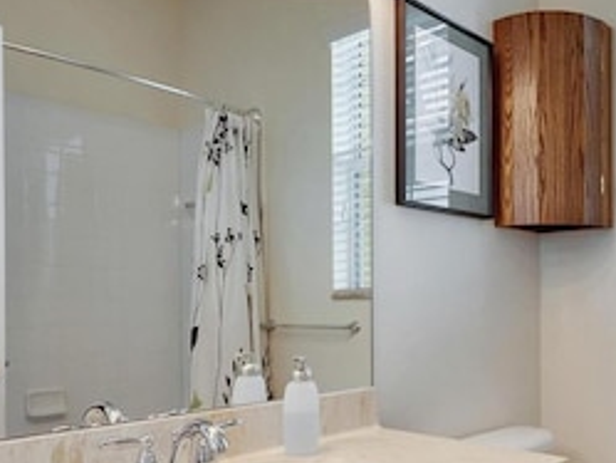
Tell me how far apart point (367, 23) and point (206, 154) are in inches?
22.2

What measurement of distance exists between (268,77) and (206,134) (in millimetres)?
209

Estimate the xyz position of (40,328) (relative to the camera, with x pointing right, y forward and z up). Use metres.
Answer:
(-0.42, 1.24, -0.17)

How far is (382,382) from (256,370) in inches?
13.8

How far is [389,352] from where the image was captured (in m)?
1.68

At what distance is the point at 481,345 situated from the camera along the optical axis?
6.26 ft

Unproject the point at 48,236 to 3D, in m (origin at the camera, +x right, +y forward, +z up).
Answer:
(-0.41, 1.26, -0.02)

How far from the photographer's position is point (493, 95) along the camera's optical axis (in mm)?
1990

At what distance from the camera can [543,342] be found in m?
2.10

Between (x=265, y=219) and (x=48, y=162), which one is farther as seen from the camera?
(x=265, y=219)

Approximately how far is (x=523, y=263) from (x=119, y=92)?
1.29 meters

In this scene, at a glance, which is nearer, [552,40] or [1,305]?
[1,305]

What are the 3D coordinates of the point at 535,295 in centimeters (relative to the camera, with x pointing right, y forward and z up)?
(77, 211, -22)

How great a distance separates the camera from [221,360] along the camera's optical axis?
4.72ft

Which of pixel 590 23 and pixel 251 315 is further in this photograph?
pixel 590 23

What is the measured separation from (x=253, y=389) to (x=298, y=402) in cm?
11

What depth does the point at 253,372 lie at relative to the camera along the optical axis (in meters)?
1.48

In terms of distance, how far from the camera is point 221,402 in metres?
1.42

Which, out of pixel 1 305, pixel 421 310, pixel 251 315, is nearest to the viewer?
pixel 1 305

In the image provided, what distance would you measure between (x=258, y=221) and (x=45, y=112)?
0.45 m

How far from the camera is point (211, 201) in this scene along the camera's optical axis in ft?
4.78

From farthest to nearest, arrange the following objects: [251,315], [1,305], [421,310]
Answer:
[421,310], [251,315], [1,305]

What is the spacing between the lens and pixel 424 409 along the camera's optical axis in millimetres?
1745
